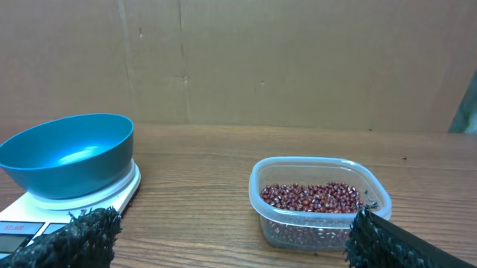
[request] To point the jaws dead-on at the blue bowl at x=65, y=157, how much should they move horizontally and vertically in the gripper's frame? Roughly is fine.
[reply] Left by 29cm, then down by 13cm.
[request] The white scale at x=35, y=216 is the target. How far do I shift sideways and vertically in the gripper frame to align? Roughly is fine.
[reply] Left by 26cm, then down by 16cm.
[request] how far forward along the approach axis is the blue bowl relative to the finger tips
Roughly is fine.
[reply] 27cm.
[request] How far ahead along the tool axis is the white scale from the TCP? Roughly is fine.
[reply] 17cm.
